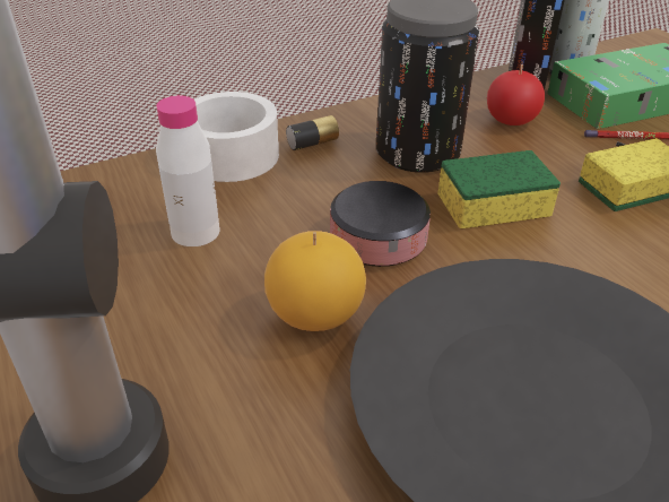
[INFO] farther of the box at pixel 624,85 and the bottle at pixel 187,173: The box.
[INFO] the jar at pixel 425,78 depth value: 612 millimeters.
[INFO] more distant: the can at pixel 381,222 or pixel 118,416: The can at pixel 381,222.
